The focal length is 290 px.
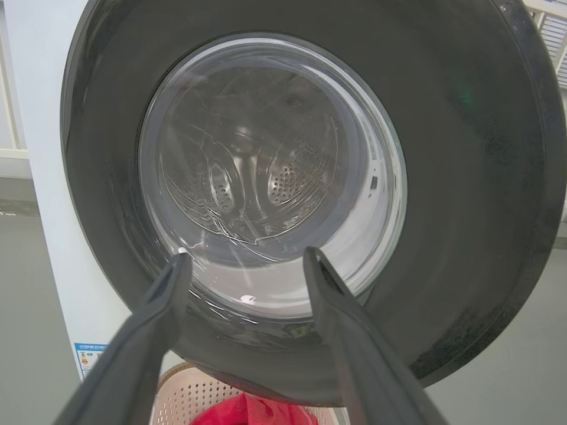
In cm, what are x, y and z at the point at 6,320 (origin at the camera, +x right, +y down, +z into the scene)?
(-61.0, 24.2, 56.5)

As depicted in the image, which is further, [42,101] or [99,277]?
[99,277]

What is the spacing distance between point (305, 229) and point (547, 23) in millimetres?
1283

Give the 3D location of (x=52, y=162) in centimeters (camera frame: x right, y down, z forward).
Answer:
(-27.2, -6.0, 31.1)

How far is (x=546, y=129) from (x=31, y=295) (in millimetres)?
935

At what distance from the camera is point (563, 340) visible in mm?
836

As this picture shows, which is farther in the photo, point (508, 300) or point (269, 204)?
point (269, 204)

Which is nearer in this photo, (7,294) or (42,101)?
(42,101)

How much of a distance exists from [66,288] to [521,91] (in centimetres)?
53.3

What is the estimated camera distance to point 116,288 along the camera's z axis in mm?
363

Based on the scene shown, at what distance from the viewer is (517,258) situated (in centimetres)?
20.7

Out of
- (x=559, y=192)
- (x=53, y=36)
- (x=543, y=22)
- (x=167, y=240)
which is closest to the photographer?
(x=559, y=192)

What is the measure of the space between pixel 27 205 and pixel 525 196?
1.310m

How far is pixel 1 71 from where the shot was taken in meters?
0.803

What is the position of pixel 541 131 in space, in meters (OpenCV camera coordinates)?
(0.152, -0.048, 0.178)

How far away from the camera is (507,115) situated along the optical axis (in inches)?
7.30

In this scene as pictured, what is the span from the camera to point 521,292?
0.213 metres

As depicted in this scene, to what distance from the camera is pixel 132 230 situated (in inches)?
13.66

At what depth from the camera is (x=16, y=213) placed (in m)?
0.947

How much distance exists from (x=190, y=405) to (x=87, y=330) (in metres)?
0.202

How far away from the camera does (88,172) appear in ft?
0.990

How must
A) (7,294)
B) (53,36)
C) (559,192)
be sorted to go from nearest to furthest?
(559,192) < (53,36) < (7,294)

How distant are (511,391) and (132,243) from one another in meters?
0.824
